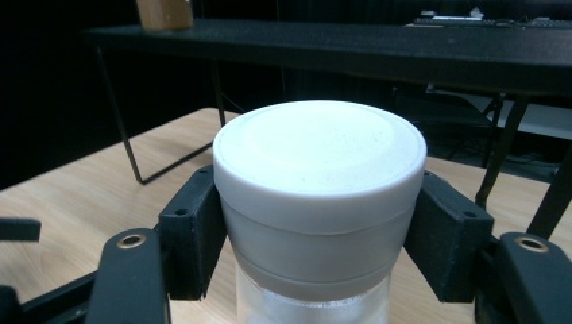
Question: The white-lidded jar at column 320, row 196 is how far from the camera (mm)? A rough figure will do.
Answer: 58

Question: The spot at pixel column 149, row 274 or the spot at pixel column 401, row 111: which one is nearer the camera?
Answer: spot at pixel column 149, row 274

Question: The spot at pixel column 340, row 280 and the spot at pixel column 440, row 122: which of them is farther from the lens?
Answer: spot at pixel column 440, row 122

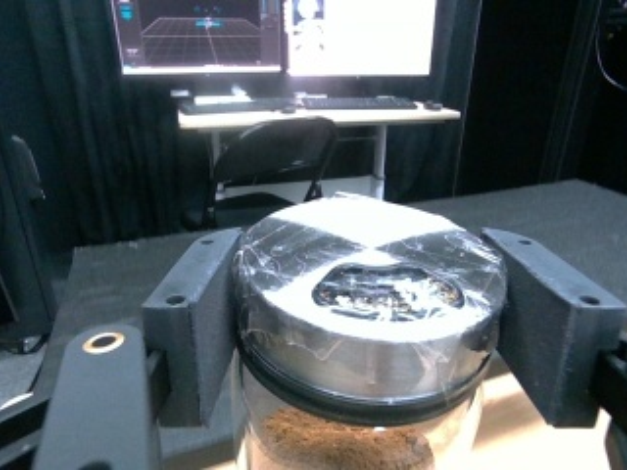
Question: The spot at pixel column 102, row 42 is how far from the camera (mm)? A rough figure will do.
Answer: 1898

Question: The jar lid at column 371, row 265 or the spot at pixel column 379, row 177: which one is nearer the camera?
Answer: jar lid at column 371, row 265

Question: The spot at pixel column 22, row 145 and the spot at pixel column 426, row 120: which of them is farther from the lens?
Answer: spot at pixel column 426, row 120

